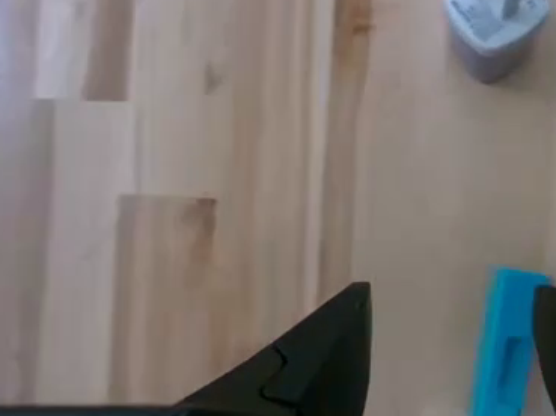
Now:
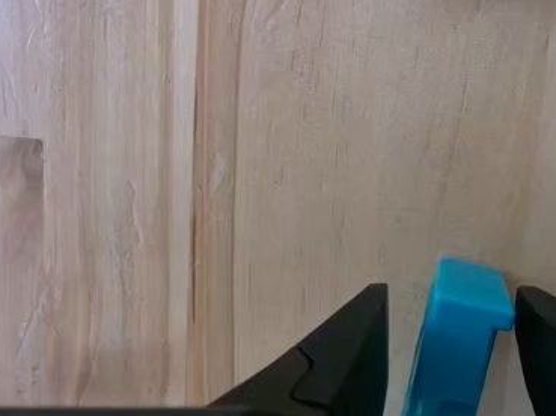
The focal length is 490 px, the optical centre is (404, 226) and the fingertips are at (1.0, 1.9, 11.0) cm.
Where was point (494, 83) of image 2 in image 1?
[521, 151]
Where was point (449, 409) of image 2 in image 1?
[512, 344]
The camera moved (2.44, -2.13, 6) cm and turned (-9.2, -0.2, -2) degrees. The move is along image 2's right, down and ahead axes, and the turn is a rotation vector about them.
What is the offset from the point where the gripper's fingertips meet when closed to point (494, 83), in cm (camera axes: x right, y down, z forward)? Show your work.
Same point in image 1: (521, 151)
Lens distortion: small
With the camera's turn undone = (521, 151) rotated by (9.2, 0.2, 2) degrees = (531, 72)
Shift in x = 531 − 494 = 37 px
Pixels from centre = 531 − 404 = 127 px
Depth = (focal length × move right − pixels from centre × move ahead) ÷ shift = (490 × 2.44 − 127 × 6) ÷ 37 = (1195.6 − 762) ÷ 37 = 433.6 ÷ 37 = 11.7 cm
Right of the camera = (x − centre x) × depth ÷ focal length = (494 − 404) × 11.7 ÷ 490 = 2.1 cm
Down from the camera = (y − centre y) × depth ÷ focal length = (83 − 226) × 11.7 ÷ 490 = -3.4 cm
Offset = (right, down, depth) − fingertips = (2.1, -3.4, 11.7) − (1.0, 1.9, 11.0) = (1.1, -5.3, 0.7) cm
If I closed now, would that point be between the fingertips? no
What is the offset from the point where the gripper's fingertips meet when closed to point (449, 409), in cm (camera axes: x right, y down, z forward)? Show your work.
Same point in image 1: (512, 344)
Lens distortion: small
With the camera's turn undone = (512, 344) rotated by (9.2, 0.2, 2) degrees = (508, 267)
Shift in y = 267 − 409 = -142 px
Pixels from centre = 267 − 226 = 41 px
Depth = (focal length × move down − pixels from centre × move ahead) ÷ shift = (490 × (-2.13) − 41 × 6) ÷ (-142) = (-1043.7 − 246) ÷ (-142) = -1289.7 ÷ (-142) = 9.1 cm
Right of the camera = (x − centre x) × depth ÷ focal length = (449 − 404) × 9.1 ÷ 490 = 0.8 cm
Down from the camera = (y − centre y) × depth ÷ focal length = (409 − 226) × 9.1 ÷ 490 = 3.4 cm
Offset = (right, down, depth) − fingertips = (0.8, 3.4, 9.1) − (1.0, 1.9, 11.0) = (-0.2, 1.5, -1.9) cm
If I closed now, would that point be between the fingertips? yes
